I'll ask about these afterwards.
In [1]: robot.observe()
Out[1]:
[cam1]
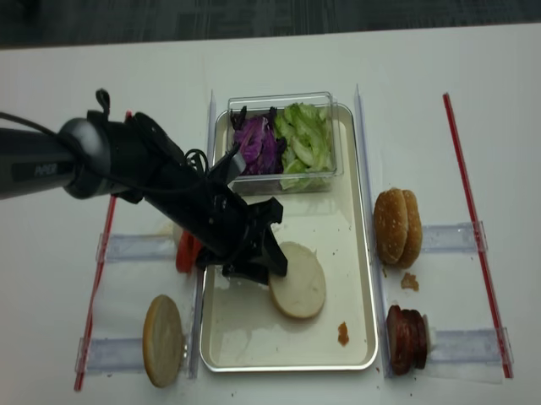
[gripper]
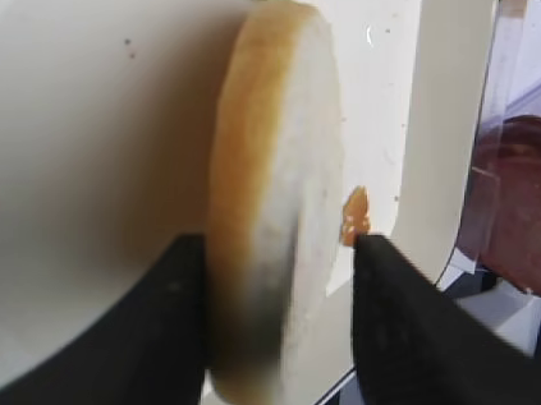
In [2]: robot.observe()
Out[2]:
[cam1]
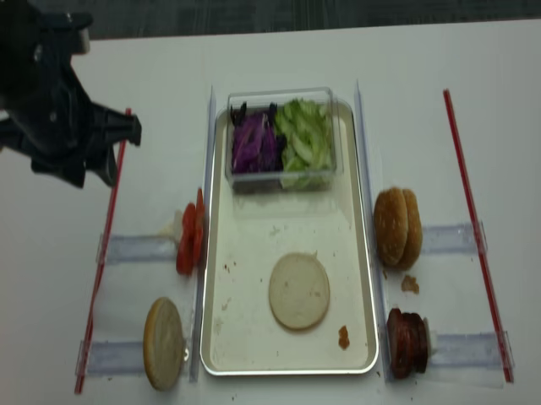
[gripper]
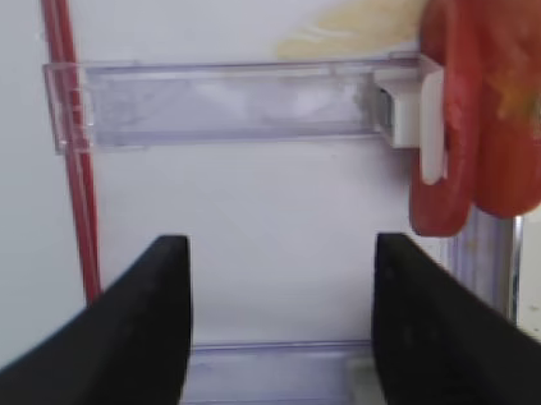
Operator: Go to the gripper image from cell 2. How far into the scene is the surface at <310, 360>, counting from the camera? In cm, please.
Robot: 31.1cm
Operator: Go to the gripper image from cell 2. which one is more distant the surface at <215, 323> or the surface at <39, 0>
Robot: the surface at <215, 323>
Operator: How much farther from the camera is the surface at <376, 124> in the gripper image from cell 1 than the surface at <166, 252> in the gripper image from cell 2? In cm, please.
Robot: 11.5cm
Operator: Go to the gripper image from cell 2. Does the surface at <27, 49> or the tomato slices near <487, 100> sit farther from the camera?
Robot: the surface at <27, 49>
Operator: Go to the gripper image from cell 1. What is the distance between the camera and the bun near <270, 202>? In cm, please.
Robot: 10.9cm
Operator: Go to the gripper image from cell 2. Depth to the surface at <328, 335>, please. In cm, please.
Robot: 30.6cm
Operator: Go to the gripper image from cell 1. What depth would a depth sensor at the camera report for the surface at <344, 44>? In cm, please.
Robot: 18.9cm
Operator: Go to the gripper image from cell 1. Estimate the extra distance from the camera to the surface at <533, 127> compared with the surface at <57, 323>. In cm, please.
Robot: 10.8cm
